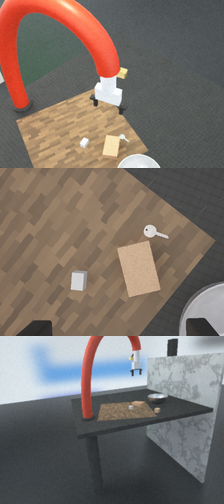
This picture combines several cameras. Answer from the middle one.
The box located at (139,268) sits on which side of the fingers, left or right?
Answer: Right.
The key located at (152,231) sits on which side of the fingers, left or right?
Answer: Right.
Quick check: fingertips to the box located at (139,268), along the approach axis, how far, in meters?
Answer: About 0.218 m.
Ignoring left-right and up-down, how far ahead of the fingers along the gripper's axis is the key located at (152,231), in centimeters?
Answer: About 24.0 cm.
